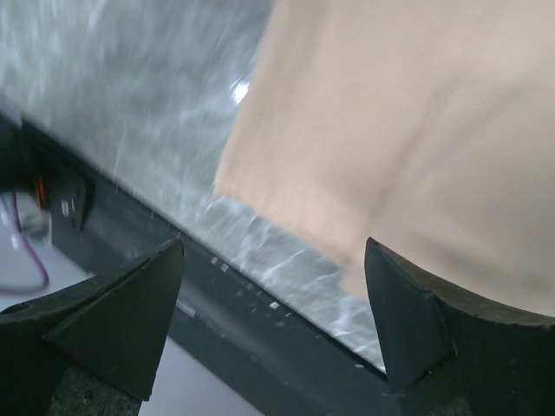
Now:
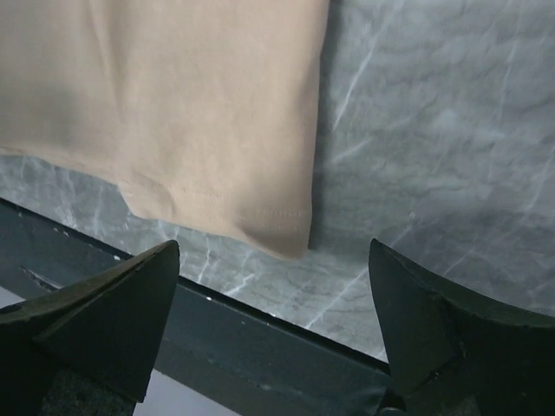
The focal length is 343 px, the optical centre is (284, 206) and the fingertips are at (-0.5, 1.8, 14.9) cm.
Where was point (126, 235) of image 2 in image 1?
[299, 292]
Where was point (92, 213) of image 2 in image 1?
[272, 264]
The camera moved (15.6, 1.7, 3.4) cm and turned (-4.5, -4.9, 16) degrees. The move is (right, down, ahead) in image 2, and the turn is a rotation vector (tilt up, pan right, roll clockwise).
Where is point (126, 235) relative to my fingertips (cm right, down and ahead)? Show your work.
Match in image 1: (299, 292)
Lens distortion: small
Corrected for the turn = (299, 292) rotated by (4.5, 4.9, -16) degrees = (347, 253)
Parallax in x = 347 - 126 = 221 px
Pixels from centre = 347 - 284 = 63 px
Depth = (focal length · move right - pixels from centre · move ahead) / parallax = (343 · 15.6 - 63 · 3.4) / 221 = (5350.8 - 214.2) / 221 = 5136.6 / 221 = 23.2 cm
Right of the camera = (x - centre x) · depth / focal length = (126 - 284) · 23.2 / 343 = -10.7 cm
Down from the camera = (y - centre y) · depth / focal length = (235 - 206) · 23.2 / 343 = 2.0 cm
From the fingertips = (right, down, depth) - fingertips = (-10.7, 2.0, 23.2) - (-0.5, 1.8, 14.9) = (-10.2, 0.2, 8.3) cm
Would the fingertips close on that exact spot? no
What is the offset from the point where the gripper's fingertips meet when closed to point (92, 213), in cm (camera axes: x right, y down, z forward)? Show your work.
Match in image 1: (272, 264)
Lens distortion: small
Corrected for the turn = (272, 264) rotated by (4.5, 4.9, -16) degrees = (314, 234)
Parallax in x = 314 - 92 = 222 px
Pixels from centre = 314 - 284 = 30 px
Depth = (focal length · move right - pixels from centre · move ahead) / parallax = (343 · 15.6 - 30 · 3.4) / 222 = (5350.8 - 102) / 222 = 5248.8 / 222 = 23.6 cm
Right of the camera ≈ -13.4 cm
Down from the camera ≈ 0.5 cm
From the fingertips = (right, down, depth) - fingertips = (-13.4, 0.5, 23.6) - (-0.5, 1.8, 14.9) = (-12.9, -1.3, 8.7) cm
Would the fingertips close on that exact spot? no
